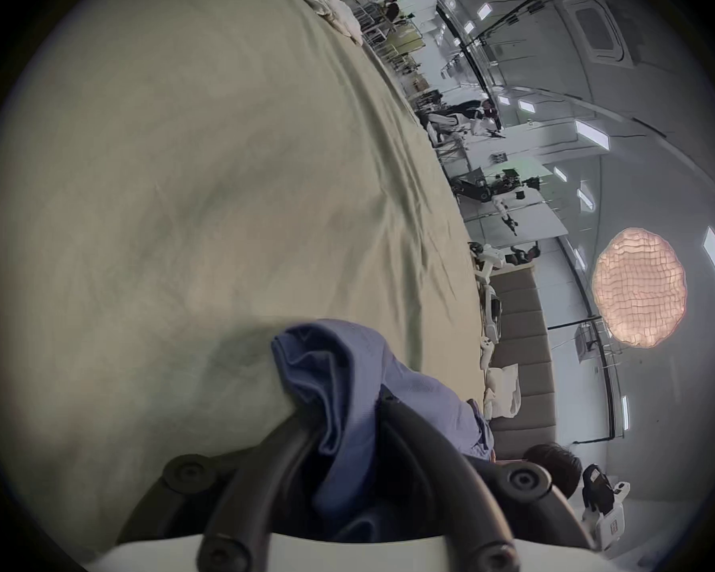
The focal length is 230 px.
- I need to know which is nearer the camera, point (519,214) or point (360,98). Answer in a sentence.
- Of point (519,214) and point (360,98), nearest the camera position is point (360,98).
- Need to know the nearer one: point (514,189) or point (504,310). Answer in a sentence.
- Comparing how far point (514,189) and point (504,310) are from the camera, the nearer is point (504,310).
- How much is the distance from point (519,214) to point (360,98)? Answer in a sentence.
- The vector from point (519,214) to point (360,98) has a length of 3.708m.
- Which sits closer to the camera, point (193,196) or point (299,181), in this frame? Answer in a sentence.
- Looking at point (193,196) and point (299,181), the camera sits closer to point (193,196).
